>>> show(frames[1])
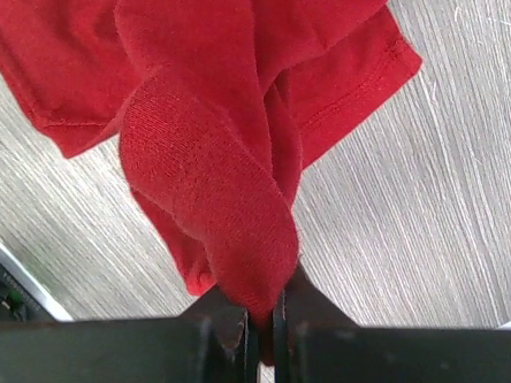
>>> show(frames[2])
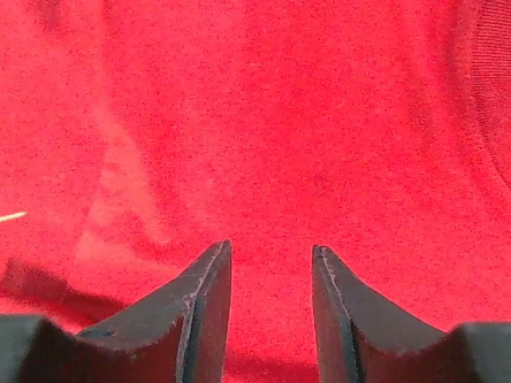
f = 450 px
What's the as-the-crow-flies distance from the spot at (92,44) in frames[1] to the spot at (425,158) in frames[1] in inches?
Roughly 8.8 inches in a straight line.

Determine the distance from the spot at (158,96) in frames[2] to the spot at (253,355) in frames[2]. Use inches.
It's about 5.0 inches.

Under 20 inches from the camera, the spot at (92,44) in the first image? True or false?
True.

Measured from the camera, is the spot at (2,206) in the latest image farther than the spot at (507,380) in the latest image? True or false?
True.

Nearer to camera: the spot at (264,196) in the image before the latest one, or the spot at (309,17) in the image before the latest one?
It looks like the spot at (264,196) in the image before the latest one is nearer.

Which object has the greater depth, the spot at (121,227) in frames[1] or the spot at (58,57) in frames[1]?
The more distant is the spot at (121,227) in frames[1].

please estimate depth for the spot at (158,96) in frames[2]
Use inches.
7.0 inches, roughly.

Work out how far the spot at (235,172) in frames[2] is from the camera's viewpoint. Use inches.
Depth: 7.2 inches.

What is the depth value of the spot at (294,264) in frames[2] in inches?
About 7.6 inches.

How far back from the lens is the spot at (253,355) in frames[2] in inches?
The camera is 8.4 inches from the spot at (253,355) in frames[2].

